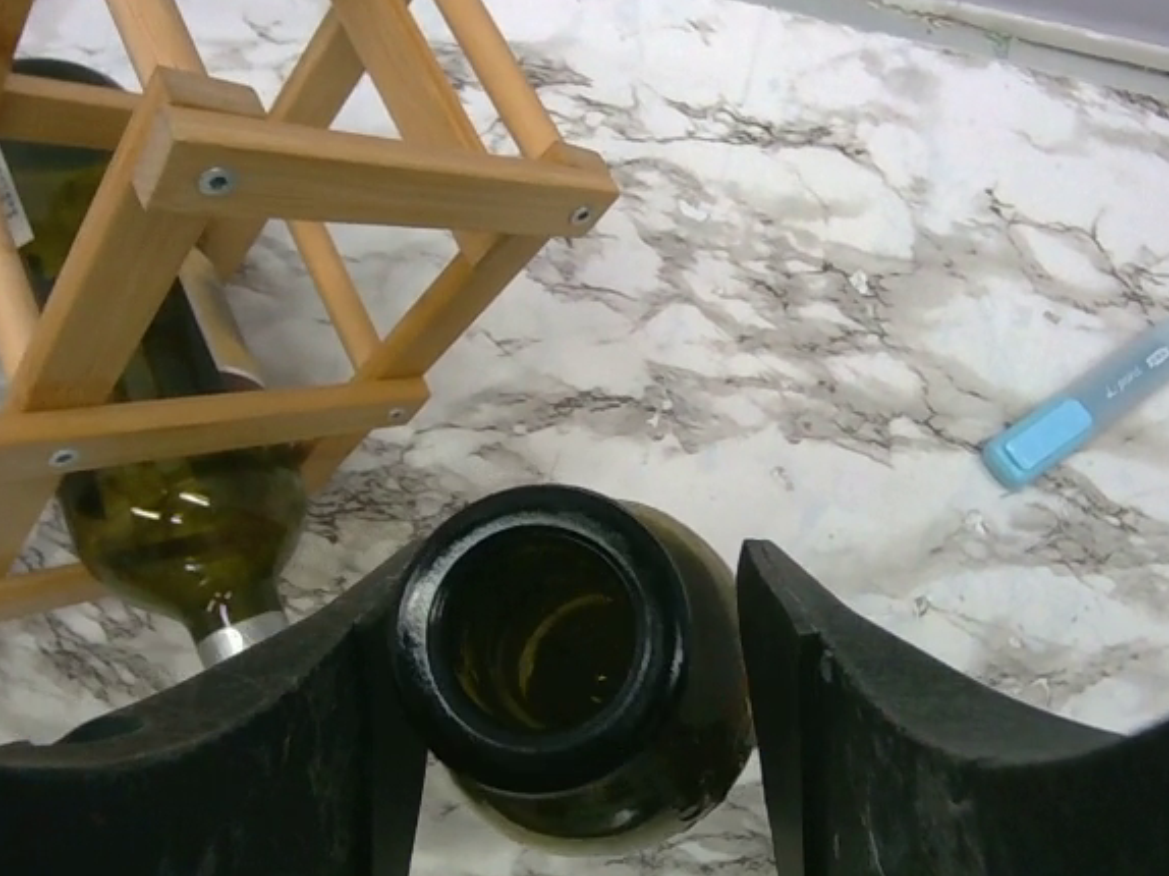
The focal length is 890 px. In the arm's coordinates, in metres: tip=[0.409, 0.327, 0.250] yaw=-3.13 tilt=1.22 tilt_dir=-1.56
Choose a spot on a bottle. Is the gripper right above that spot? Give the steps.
Bottle: at (182, 524)
Going straight down, the gripper lands at: (597, 559)
Gap right in the picture ≈ -0.140 m
Gap up in the picture ≈ 0.042 m
Picture right, in the arm's axes = (cos(yaw), sin(yaw)) = (cos(-3.13), sin(-3.13)) = (-1.000, -0.012)
Picture up, in the arm's axes = (-sin(yaw), cos(yaw)) = (0.012, -1.000)
Move = gap right × picture right + gap up × picture up = -0.140 × (-1.000, -0.012) + 0.042 × (0.012, -1.000) = (0.141, -0.040) m
New position = tip + move = (0.409, 0.327) + (0.141, -0.040) = (0.550, 0.287) m
Distance to move = √(0.141² + (-0.040)²) = 0.147 m
Lined up (within 0.02 m)? 0.147 ≥ 0.02, so no
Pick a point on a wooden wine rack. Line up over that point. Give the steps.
Wooden wine rack: at (231, 166)
Going straight down, the gripper lands at: (597, 559)
Gap right in the picture ≈ -0.070 m
Gap up in the picture ≈ 0.076 m
Picture right, in the arm's axes = (cos(yaw), sin(yaw)) = (cos(-3.13), sin(-3.13)) = (-1.000, -0.012)
Picture up, in the arm's axes = (-sin(yaw), cos(yaw)) = (0.012, -1.000)
Move = gap right × picture right + gap up × picture up = -0.070 × (-1.000, -0.012) + 0.076 × (0.012, -1.000) = (0.071, -0.075) m
New position = tip + move = (0.409, 0.327) + (0.071, -0.075) = (0.480, 0.252) m
Distance to move = √(0.071² + (-0.075)²) = 0.103 m
Already lined up (within 0.02 m)? 0.103 ≥ 0.02, so no
